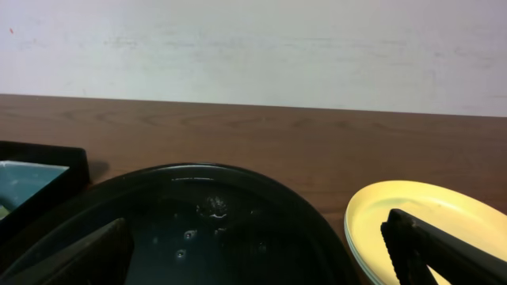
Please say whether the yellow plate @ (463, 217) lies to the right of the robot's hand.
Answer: Yes.
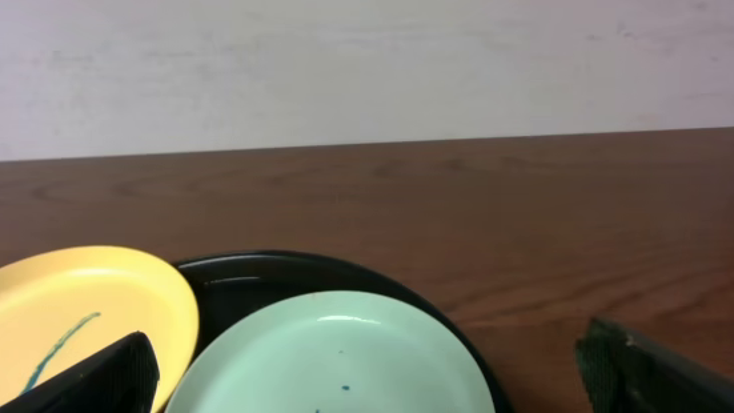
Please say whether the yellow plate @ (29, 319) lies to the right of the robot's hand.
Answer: No.
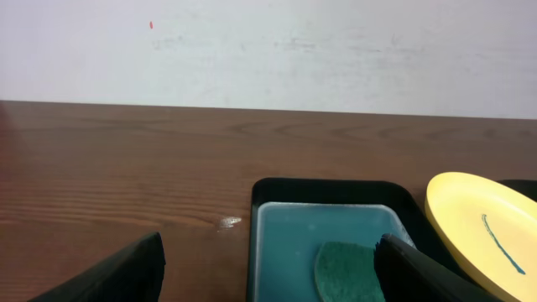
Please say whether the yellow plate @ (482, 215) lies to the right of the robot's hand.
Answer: Yes.
